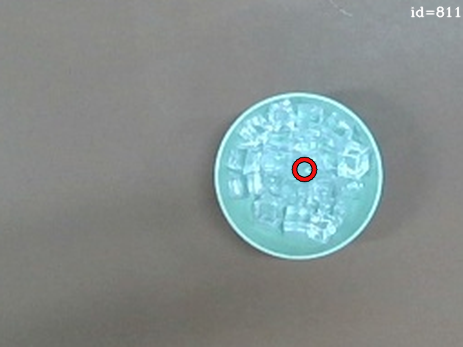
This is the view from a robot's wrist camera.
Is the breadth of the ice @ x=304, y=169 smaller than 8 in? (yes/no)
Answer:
yes
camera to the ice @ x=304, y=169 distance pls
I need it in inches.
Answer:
23.0 in
